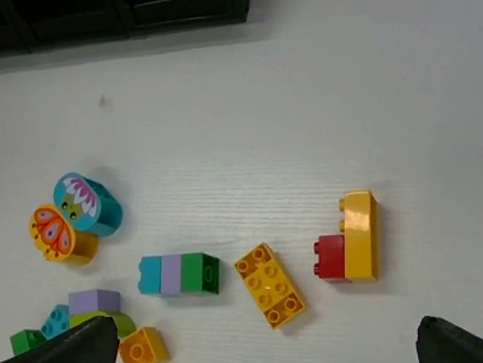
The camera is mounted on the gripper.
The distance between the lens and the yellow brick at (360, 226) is 35.6 cm.
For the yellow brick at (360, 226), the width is 2.3 cm.
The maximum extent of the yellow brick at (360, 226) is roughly 6.3 cm.
